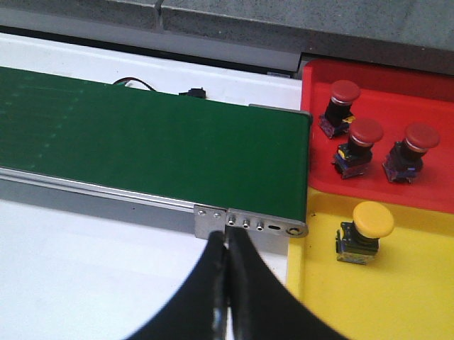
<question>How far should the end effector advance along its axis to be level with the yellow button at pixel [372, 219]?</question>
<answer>194mm in the pointing direction.</answer>
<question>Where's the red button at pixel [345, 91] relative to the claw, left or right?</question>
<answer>My answer: right.</answer>
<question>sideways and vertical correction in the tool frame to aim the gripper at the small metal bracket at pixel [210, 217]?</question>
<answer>To center the small metal bracket at pixel [210, 217] on the tool axis, the gripper moves 19mm left and 107mm down.</answer>
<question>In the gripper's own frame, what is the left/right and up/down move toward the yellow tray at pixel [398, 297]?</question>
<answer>The sideways and vertical offset from the gripper's axis to the yellow tray at pixel [398, 297] is 175mm right and 188mm down.</answer>
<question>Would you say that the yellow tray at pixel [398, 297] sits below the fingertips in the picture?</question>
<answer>Yes.</answer>
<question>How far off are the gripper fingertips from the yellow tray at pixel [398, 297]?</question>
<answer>About 322mm from the yellow tray at pixel [398, 297].</answer>
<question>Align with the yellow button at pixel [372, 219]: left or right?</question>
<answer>Right, I think.</answer>
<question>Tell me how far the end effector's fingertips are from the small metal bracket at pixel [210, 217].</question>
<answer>About 240mm from the small metal bracket at pixel [210, 217].</answer>
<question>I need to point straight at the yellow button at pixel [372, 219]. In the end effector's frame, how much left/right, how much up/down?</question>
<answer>In the gripper frame, pointing the fingers straight at the yellow button at pixel [372, 219] calls for a shift of 135mm right and 96mm down.</answer>
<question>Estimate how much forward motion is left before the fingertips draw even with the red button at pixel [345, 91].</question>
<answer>350mm ahead.</answer>
